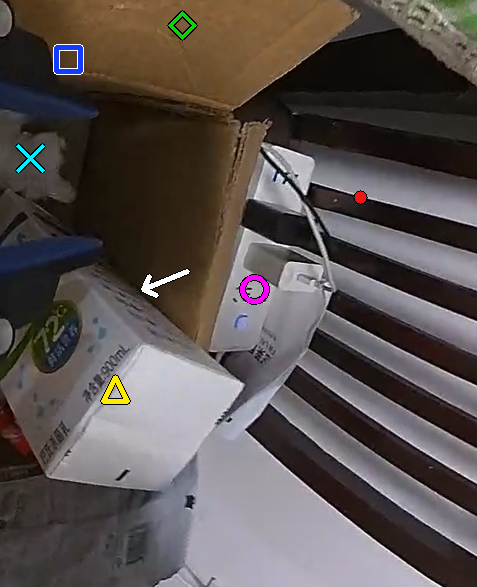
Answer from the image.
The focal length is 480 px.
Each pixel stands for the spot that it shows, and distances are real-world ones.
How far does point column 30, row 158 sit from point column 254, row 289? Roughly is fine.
10 inches
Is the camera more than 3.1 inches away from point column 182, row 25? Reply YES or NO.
YES
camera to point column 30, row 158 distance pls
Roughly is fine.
12 inches
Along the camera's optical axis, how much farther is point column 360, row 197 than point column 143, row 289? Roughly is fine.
7 inches
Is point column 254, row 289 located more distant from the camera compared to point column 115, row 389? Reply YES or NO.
YES
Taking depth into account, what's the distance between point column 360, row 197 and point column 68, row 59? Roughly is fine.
14 inches
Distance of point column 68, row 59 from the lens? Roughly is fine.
6 inches
